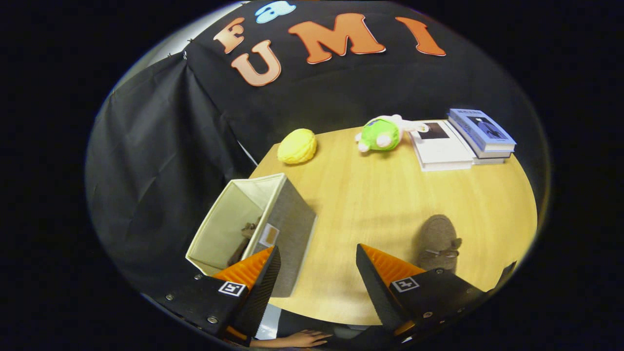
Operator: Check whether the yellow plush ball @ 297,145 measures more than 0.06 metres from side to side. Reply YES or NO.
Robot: YES
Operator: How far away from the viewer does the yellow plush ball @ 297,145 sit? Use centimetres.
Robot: 56.9
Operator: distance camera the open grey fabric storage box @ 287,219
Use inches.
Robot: 11.7
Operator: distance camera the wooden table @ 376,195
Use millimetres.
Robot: 388
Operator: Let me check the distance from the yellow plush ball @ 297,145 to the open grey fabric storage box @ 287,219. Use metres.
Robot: 0.360
